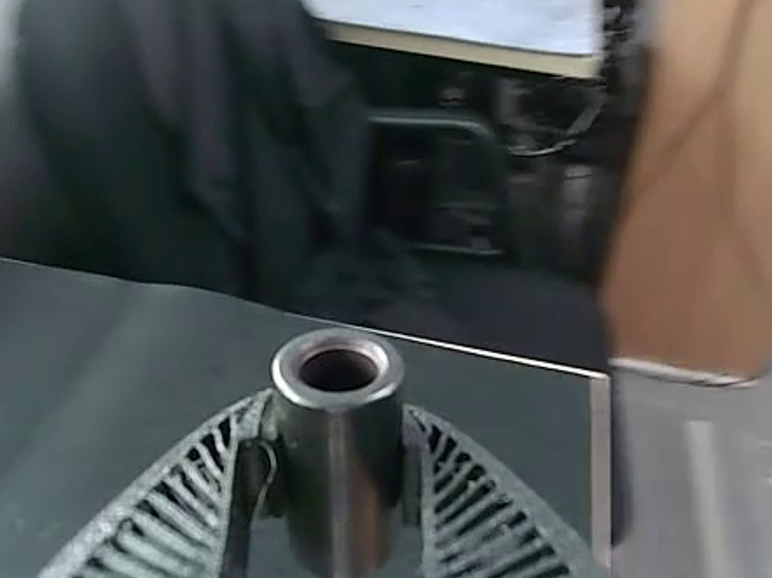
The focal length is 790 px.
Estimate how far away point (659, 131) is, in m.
1.431
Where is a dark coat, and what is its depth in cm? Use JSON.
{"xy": [175, 109], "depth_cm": 77.5}
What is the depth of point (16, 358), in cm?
46.0
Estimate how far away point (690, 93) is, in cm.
137.0
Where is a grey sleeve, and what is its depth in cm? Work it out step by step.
Pixel: (334, 458)
Edge pixels: (275, 453), (404, 453)
Apparent size = 404 - 275 = 129 px
True size ≈ 2.0 cm
Distance = focal length · true size / apparent size = 790 · 2.0 / 129 = 12.2 cm
